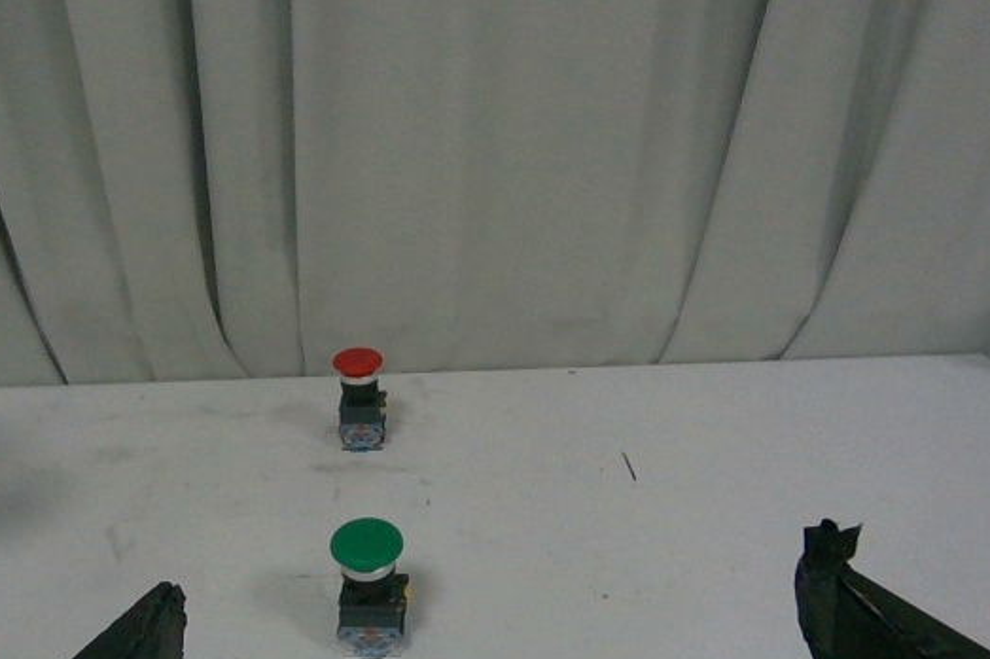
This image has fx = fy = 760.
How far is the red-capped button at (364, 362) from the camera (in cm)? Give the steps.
Real size ≈ 3.8 cm
Edge pixels: (334, 362), (383, 362)
Size in pixels = 383 − 334 = 49 px
Distance = focal length × real size / size in pixels = 760 × 3.8 / 49 = 58.9 cm
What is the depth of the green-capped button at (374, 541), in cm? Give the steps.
Real size ≈ 3.7 cm
Edge pixels: (334, 555), (401, 533)
Size in pixels = √((401 − 334)² + (555 − 533)²) = 71 px
Distance = focal length × real size / size in pixels = 760 × 3.7 / 71 = 39.6 cm
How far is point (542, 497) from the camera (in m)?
0.547
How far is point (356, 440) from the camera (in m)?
0.601
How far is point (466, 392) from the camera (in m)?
0.680
